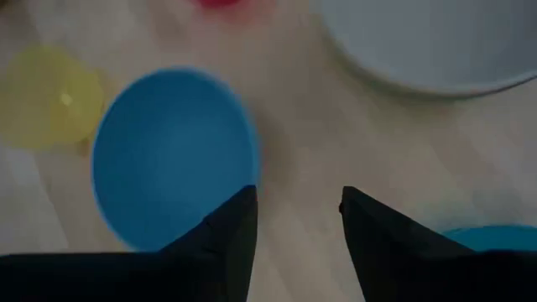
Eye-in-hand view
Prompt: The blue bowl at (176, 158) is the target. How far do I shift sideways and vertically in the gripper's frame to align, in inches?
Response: Left: 4.3 in / down: 2.0 in

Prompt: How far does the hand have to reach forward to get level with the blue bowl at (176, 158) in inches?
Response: 6.6 in

